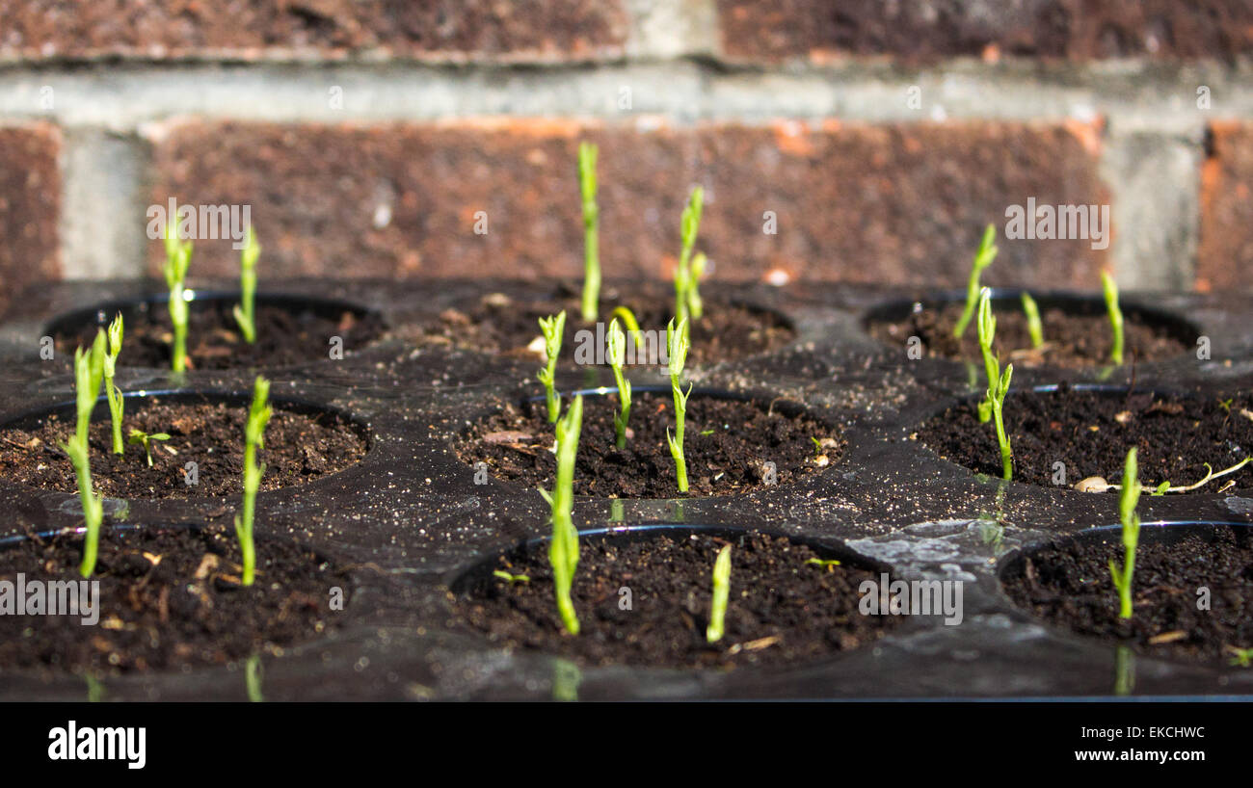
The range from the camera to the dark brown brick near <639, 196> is 0.51 meters.
